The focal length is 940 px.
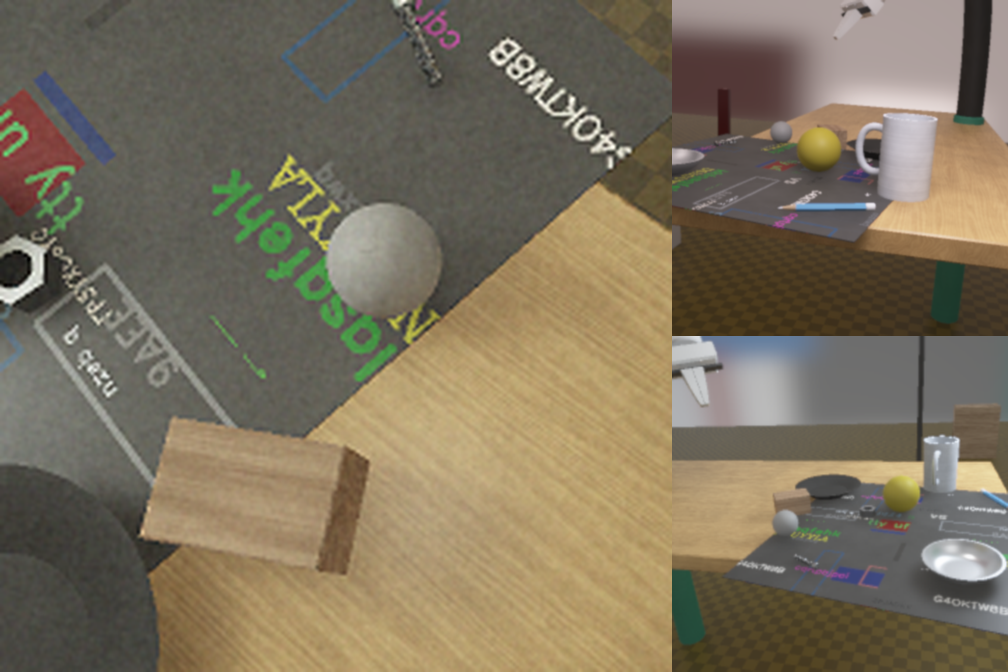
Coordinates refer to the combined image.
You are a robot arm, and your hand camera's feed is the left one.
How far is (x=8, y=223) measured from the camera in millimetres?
428

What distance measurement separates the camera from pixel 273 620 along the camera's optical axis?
351 mm

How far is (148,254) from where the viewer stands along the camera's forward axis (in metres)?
0.41

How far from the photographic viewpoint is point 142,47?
437 mm

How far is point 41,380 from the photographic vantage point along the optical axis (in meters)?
0.40

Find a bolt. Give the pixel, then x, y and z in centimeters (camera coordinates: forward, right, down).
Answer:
[417,39], at (39.4, 3.6, -12.5)

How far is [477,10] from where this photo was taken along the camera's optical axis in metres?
0.40

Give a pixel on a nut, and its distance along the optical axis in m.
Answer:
(10, 264), 0.414 m

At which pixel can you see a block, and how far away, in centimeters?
[258, 495], 32.5 centimeters

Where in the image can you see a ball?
[382, 260]

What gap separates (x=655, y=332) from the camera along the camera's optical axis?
0.34 meters
